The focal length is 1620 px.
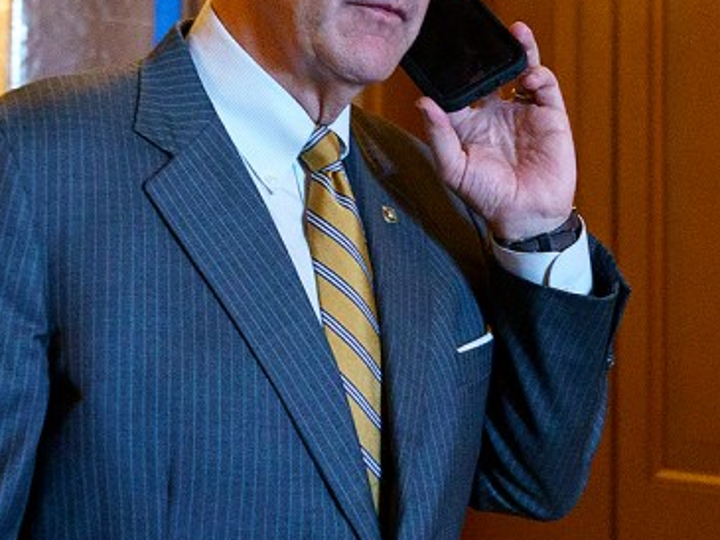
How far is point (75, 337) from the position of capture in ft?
5.10

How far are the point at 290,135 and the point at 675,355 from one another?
1561 mm

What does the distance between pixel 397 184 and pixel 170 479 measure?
1.70 ft

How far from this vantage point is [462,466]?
5.83ft

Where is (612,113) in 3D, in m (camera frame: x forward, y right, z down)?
(3.26, 0.50, -0.31)

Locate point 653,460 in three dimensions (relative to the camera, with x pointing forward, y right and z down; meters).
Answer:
(3.18, 0.57, 0.37)

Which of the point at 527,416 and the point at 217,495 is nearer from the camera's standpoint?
the point at 217,495

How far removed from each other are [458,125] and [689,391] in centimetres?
140

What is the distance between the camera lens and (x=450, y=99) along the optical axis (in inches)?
74.9

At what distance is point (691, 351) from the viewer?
3120 mm

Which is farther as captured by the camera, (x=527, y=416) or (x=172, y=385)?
(x=527, y=416)

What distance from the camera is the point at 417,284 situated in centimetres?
178

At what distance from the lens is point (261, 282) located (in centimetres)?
163

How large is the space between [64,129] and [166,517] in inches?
16.0

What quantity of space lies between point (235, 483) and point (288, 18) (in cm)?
52

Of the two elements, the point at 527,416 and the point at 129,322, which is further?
the point at 527,416

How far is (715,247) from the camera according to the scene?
3.08m

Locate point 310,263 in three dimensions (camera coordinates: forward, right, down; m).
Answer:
(1.73, -0.05, -0.01)

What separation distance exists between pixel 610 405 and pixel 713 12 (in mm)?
794

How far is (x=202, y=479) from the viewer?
5.11 ft

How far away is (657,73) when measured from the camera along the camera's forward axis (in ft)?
10.4
